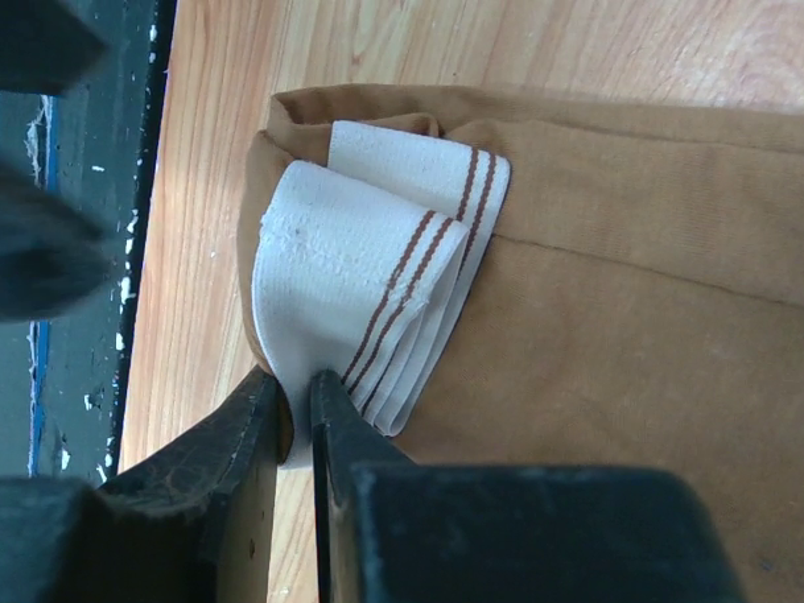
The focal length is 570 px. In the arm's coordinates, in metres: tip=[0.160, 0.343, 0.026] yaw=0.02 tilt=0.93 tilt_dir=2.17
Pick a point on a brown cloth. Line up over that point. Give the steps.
Brown cloth: at (668, 339)
Where the gripper would land: (335, 368)
Offset right in the image ≈ 0.082 m
Offset up in the image ≈ 0.018 m
Image right, in the arm's axes = (cos(yaw), sin(yaw)) = (cos(0.02), sin(0.02)) = (1.000, 0.020)
Image up, in the arm's axes = (-sin(yaw), cos(yaw)) = (-0.020, 1.000)
Move = offset right * image right + offset up * image up = 0.082 * (1.000, 0.020) + 0.018 * (-0.020, 1.000) = (0.082, 0.020) m
New position = tip + move = (0.160, 0.343) + (0.082, 0.020) = (0.242, 0.363) m
Length of the move = sqrt(0.082^2 + 0.020^2) = 0.084 m
Lined up before the move (within 0.02 m)? 0.084 >= 0.02, so no
